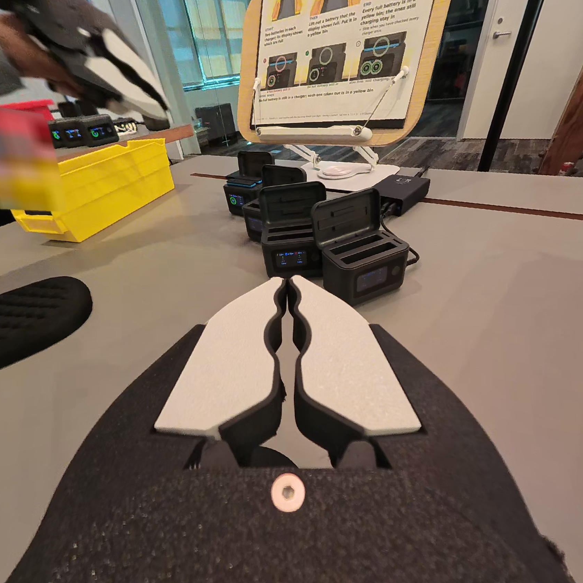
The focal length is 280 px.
Measured from the camera, the closer of the wooden stand at 250,71 and the black power hub at 401,189 is the black power hub.
Measured from the camera, the closer of the yellow bin at 111,189 and the point at 346,411 is the point at 346,411.
Measured from the camera, the closer of the point at 300,158 and the point at 90,310 is the point at 90,310.
Measured from the camera, the closer of the point at 434,18 and the point at 502,385 is the point at 502,385.
